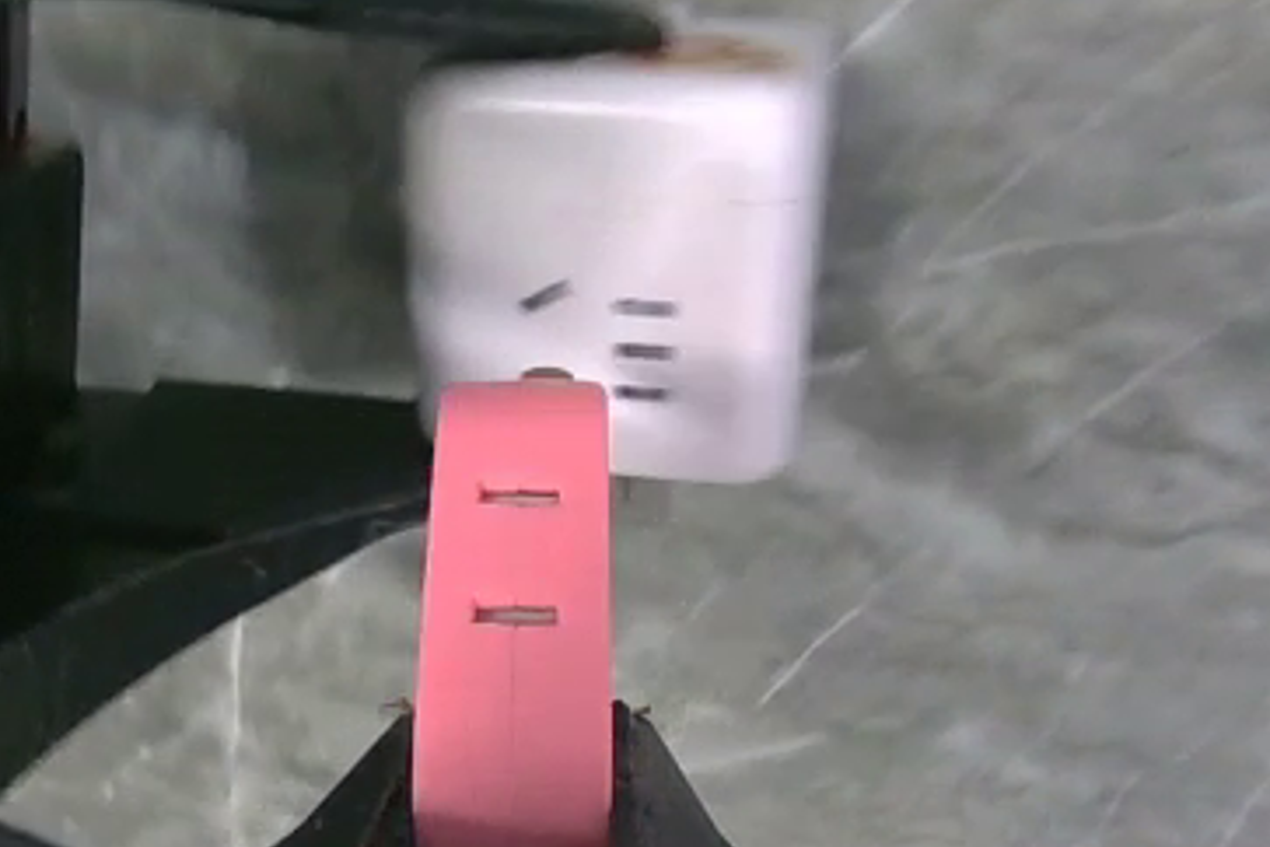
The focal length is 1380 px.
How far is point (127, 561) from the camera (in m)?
0.17
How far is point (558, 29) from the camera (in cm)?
18.1
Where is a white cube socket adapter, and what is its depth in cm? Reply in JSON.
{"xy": [610, 211], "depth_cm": 18.3}
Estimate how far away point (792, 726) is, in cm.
28.2
